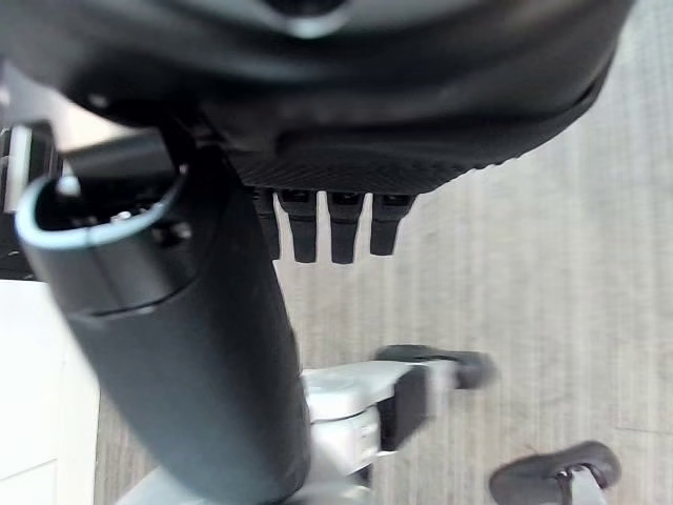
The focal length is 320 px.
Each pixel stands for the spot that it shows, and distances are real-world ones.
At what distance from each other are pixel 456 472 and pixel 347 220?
58.1 centimetres

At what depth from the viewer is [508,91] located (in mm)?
47

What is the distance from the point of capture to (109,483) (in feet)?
2.39

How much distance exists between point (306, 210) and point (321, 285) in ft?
1.77

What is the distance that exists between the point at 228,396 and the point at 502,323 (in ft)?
1.90

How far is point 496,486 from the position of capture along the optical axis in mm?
514

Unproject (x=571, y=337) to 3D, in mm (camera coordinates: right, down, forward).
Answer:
(380, 117, 514)

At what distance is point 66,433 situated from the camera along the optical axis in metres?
0.71

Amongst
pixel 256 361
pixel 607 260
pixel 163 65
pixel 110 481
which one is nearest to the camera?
pixel 163 65

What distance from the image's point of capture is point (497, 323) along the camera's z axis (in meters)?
0.55

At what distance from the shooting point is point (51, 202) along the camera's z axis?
0.05 metres

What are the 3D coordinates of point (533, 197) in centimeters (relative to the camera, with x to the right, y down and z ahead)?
(34.1, -11.6, 54.9)

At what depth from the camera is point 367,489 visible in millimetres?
128

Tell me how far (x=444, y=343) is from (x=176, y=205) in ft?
1.95

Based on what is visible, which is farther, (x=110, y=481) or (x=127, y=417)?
(x=110, y=481)

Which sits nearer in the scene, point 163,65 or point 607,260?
point 163,65

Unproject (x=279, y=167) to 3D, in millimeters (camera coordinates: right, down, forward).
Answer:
(-12, -21, 68)

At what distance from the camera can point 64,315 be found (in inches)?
1.92

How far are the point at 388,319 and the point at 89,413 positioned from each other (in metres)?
0.76

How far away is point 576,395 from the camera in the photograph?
1.656 ft

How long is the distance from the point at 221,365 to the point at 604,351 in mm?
634

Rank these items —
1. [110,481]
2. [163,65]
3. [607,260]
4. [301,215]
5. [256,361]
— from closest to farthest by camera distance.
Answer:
[163,65] → [256,361] → [301,215] → [607,260] → [110,481]

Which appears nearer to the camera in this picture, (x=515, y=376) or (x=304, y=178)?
(x=304, y=178)
